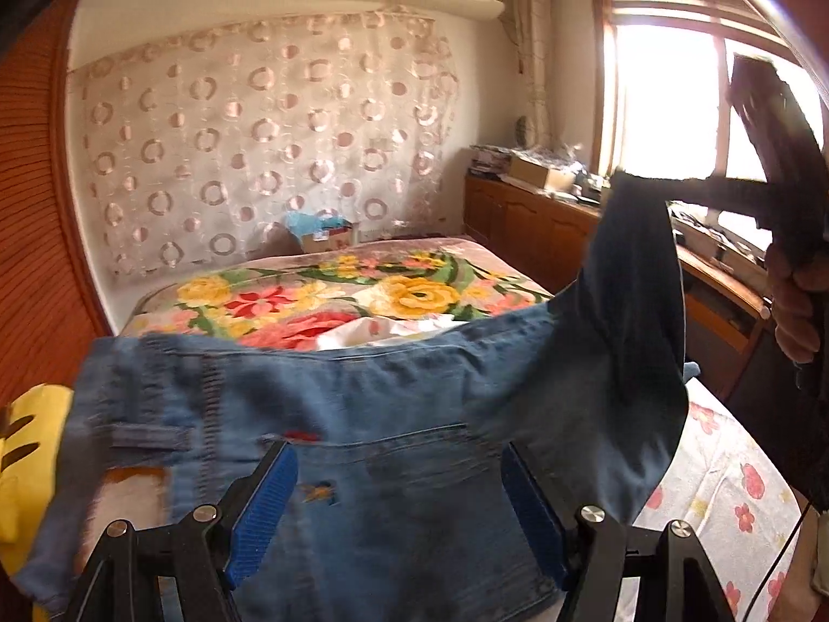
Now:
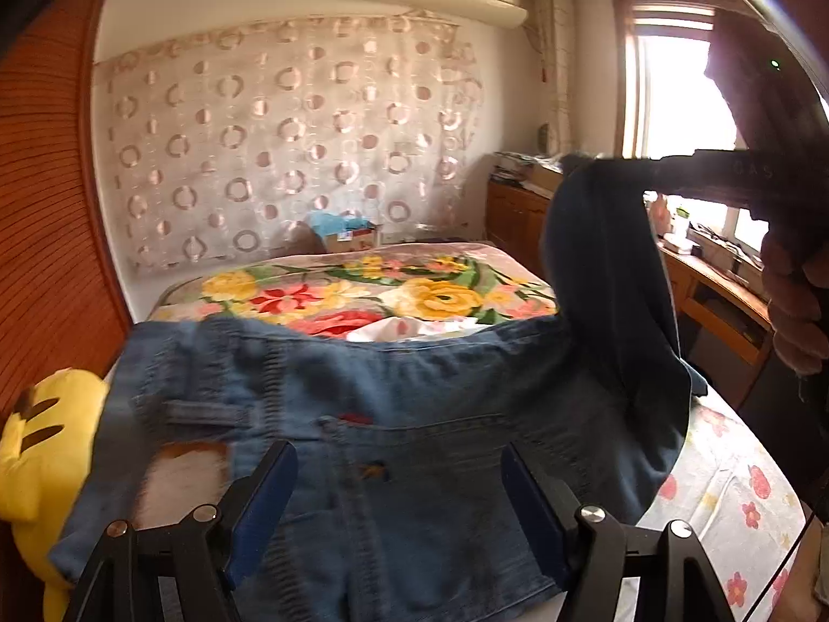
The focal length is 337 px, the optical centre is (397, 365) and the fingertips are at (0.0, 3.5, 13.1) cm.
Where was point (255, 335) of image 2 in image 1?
[192, 351]
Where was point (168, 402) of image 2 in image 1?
[112, 425]
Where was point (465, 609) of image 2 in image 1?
out of view
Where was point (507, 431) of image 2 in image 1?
[470, 442]
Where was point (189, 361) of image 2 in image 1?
[129, 382]
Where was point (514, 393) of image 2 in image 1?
[479, 399]
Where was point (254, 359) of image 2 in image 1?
[191, 377]
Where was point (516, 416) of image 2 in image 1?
[481, 426]
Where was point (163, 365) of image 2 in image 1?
[108, 385]
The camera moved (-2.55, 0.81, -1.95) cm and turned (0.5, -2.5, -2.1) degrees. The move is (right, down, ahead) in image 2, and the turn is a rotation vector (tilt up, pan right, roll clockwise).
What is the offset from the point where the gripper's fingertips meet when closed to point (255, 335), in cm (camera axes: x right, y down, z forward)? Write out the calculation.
Same point in image 1: (192, 351)
Lens distortion: too large to triangulate
Estimated depth ≈ 20.7 cm
Right of the camera ≈ -9.3 cm
Down from the camera ≈ -2.0 cm
Offset = (right, down, depth) − fingertips = (-9.3, -2.0, 20.7) − (0.0, 3.5, 13.1) = (-9.3, -5.5, 7.6) cm
Between the fingers? no
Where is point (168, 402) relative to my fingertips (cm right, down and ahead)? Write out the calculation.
Same point in image 1: (112, 425)
Lens distortion: too large to triangulate
Estimated depth ≈ 17.4 cm
Right of the camera ≈ -14.3 cm
Down from the camera ≈ 2.3 cm
Offset = (right, down, depth) − fingertips = (-14.3, 2.3, 17.4) − (0.0, 3.5, 13.1) = (-14.3, -1.2, 4.3) cm
Between the fingers? no
